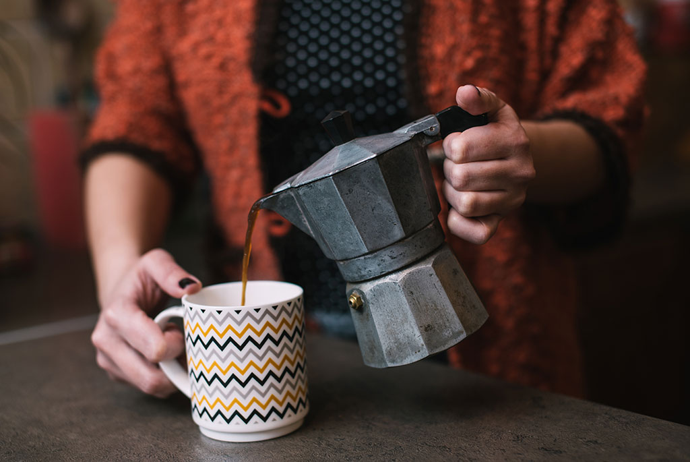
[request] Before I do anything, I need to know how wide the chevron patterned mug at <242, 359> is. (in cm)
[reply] 9.3 centimetres
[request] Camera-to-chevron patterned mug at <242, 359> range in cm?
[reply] 65.0 centimetres
